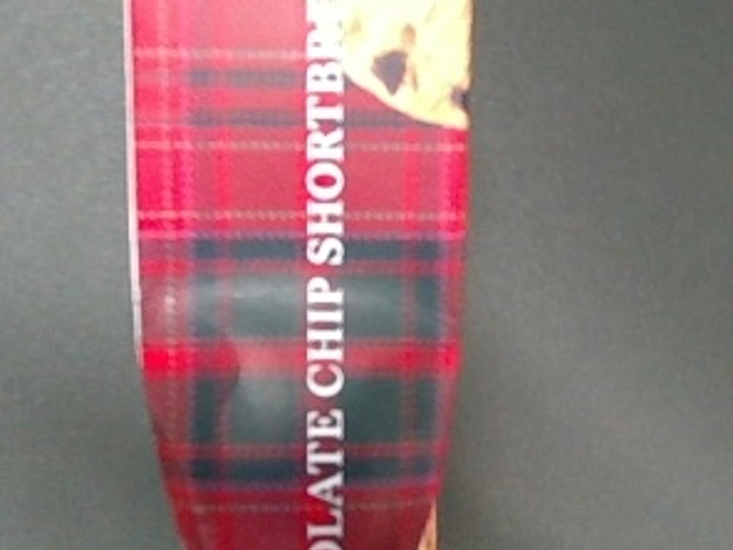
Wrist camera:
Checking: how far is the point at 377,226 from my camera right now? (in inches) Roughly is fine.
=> 4 inches
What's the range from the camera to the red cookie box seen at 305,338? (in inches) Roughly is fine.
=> 4 inches
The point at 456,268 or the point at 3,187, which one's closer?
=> the point at 456,268
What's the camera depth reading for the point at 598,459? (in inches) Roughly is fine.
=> 8 inches
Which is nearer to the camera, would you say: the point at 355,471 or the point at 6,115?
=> the point at 355,471
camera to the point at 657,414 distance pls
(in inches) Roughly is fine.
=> 8 inches
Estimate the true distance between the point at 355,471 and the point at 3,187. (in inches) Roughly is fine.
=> 5 inches
